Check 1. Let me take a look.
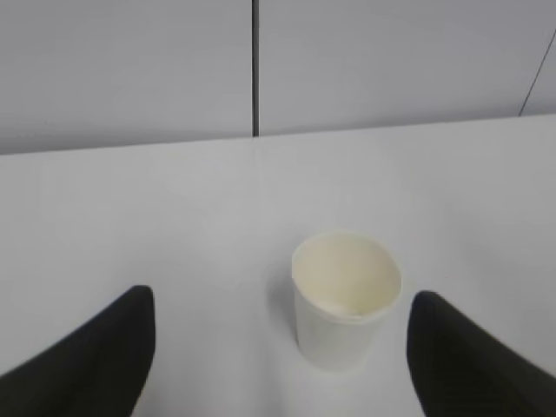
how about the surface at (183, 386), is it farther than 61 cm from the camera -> No
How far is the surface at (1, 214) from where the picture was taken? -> Roughly 42.3 cm.
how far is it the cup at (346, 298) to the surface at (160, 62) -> Estimated: 32.8 cm.
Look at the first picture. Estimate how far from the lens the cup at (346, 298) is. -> That's 32.9 cm.
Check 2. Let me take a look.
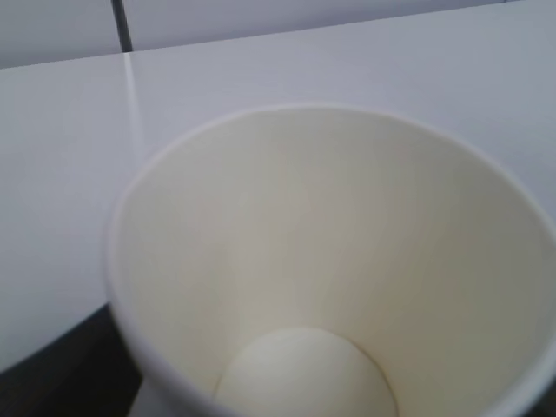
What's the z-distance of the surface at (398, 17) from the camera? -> Around 39.7 cm.
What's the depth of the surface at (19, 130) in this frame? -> 23.7 cm.
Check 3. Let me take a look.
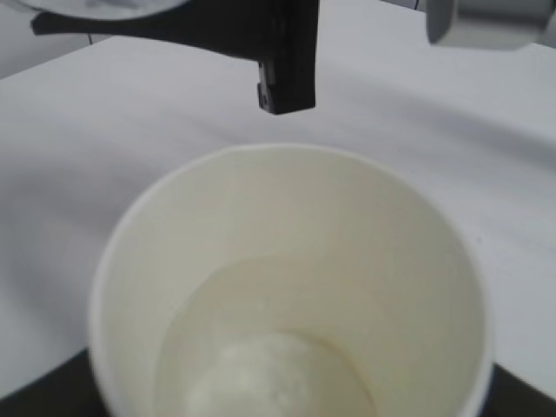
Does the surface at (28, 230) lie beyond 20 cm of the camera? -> Yes
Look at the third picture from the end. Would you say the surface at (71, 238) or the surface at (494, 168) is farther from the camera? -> That would be the surface at (494, 168).
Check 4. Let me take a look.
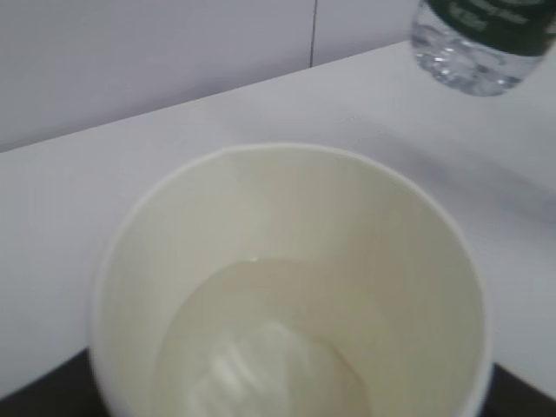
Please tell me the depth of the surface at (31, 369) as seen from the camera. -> Around 21.0 cm.
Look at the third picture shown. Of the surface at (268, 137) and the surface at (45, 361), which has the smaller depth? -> Closer: the surface at (45, 361)
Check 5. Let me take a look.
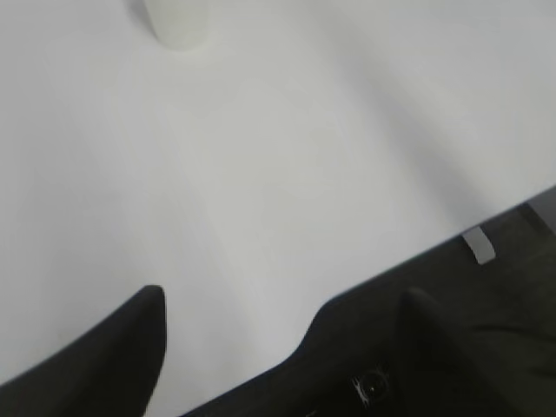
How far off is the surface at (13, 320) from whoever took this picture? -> It's roughly 29.5 cm from the lens.
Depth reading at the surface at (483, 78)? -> 44.3 cm, roughly.
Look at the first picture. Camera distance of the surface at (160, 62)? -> Roughly 47.7 cm from the viewpoint.
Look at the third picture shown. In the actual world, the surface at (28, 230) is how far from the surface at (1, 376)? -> Approximately 9.5 cm.
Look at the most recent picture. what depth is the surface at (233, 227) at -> It's roughly 34.2 cm from the lens.
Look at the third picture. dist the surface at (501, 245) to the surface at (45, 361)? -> Estimated: 27.6 cm.
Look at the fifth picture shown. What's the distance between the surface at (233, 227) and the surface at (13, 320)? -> Somewhere around 16.4 cm.
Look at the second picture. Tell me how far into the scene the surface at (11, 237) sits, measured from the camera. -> The depth is 17.4 cm.
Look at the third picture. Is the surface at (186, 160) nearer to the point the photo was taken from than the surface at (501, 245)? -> No
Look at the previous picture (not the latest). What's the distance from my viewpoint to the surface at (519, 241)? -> The depth is 30.0 cm.
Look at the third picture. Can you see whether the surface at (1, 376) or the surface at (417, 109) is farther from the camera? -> The surface at (417, 109) is the farther one.
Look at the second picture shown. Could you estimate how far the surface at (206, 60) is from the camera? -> It's 31.8 cm away.
